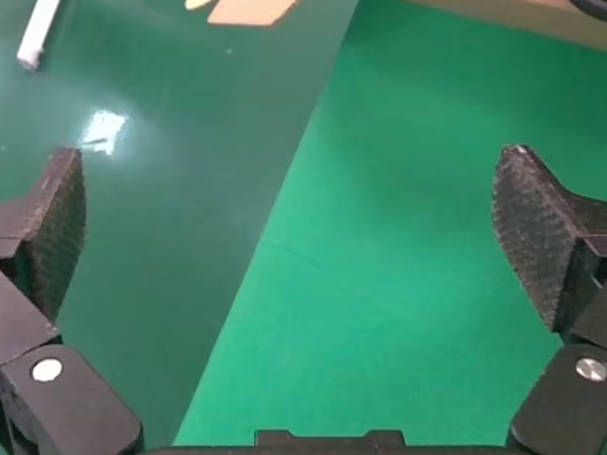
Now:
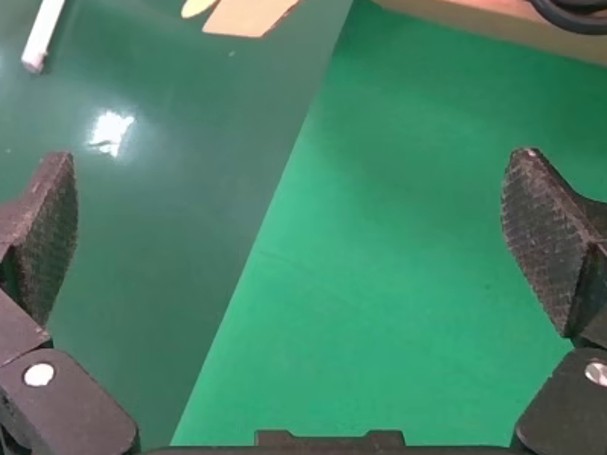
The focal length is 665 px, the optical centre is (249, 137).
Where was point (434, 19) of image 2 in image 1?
[447, 7]
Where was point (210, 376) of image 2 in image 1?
[216, 371]
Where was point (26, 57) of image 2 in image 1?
[22, 54]
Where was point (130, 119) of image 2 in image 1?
[125, 117]
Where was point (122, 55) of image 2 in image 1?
[118, 53]
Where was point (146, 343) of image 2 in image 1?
[142, 342]
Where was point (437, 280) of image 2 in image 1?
[449, 273]
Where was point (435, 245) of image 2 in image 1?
[448, 237]
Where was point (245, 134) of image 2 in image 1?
[242, 133]
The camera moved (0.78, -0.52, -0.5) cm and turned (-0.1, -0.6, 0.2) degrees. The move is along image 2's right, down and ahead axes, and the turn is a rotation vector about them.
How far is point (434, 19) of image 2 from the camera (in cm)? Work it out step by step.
Same point in image 1: (447, 7)
Lens distortion: small
Corrected for the turn = (447, 7) rotated by (0.1, 0.6, -0.2) degrees = (454, 5)
Disparity in x = 454 - 434 = 20 px
Pixels from centre = 454 - 249 = 205 px
Depth = (focal length * move right - pixels from centre * move ahead) / disparity = (665 * 0.78 - 205 * (-0.5)) / 20 = (518.7 - (-102.5)) / 20 = 621.2 / 20 = 31.1 cm
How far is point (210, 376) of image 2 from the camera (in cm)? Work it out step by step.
Same point in image 1: (216, 371)
Lens distortion: small
Corrected for the turn = (216, 371) rotated by (0.1, 0.6, -0.2) degrees = (224, 370)
Disparity in x = 224 - 210 = 14 px
Pixels from centre = 224 - 249 = -25 px
Depth = (focal length * move right - pixels from centre * move ahead) / disparity = (665 * 0.78 - (-25) * (-0.5)) / 14 = (518.7 - 12.5) / 14 = 506.2 / 14 = 36.2 cm
